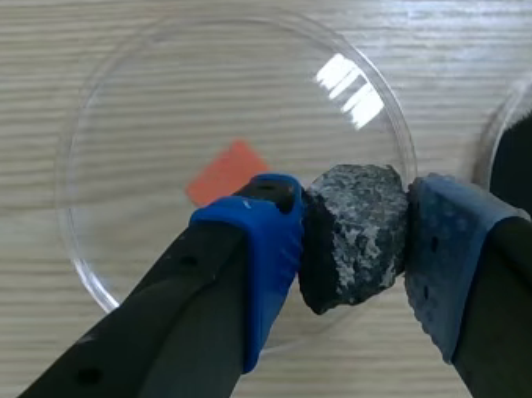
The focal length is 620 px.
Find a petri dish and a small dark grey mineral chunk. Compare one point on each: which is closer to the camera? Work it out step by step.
Petri dish: at (214, 77), depth ~ 17.4 cm
Small dark grey mineral chunk: at (358, 202), depth ~ 13.8 cm
Depths: 13.8 < 17.4
Closer to the camera: small dark grey mineral chunk
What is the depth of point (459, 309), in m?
0.122
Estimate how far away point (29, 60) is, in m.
0.171
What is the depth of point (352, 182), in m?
0.143
